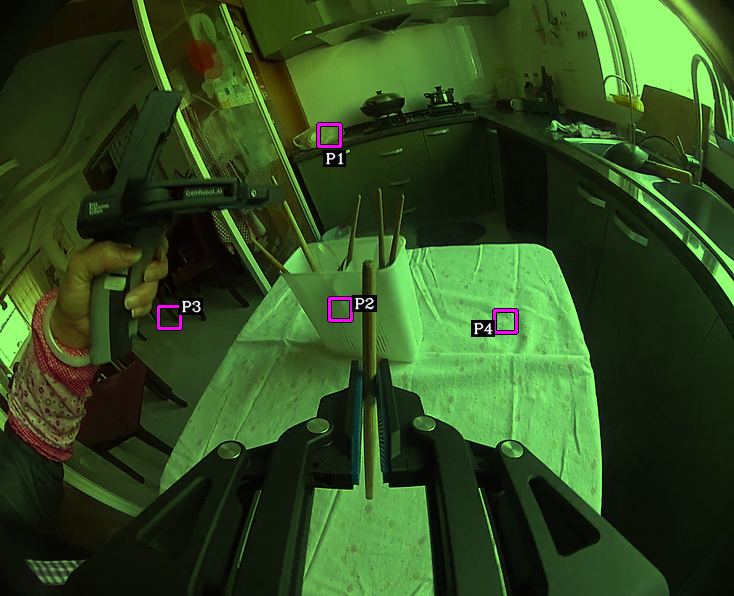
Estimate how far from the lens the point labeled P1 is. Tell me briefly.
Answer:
Looks like 170.2 centimeters.
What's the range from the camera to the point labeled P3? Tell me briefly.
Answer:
Approximately 235.9 centimeters.
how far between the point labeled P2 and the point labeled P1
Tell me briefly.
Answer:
Around 181.5 centimeters, point to point.
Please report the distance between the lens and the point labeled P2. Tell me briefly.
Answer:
About 33.0 centimeters from the camera.
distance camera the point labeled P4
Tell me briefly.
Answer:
The point labeled P4 sits about 36.6 centimeters away.
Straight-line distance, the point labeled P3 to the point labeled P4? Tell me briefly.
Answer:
Straight line: 293.7 centimeters.
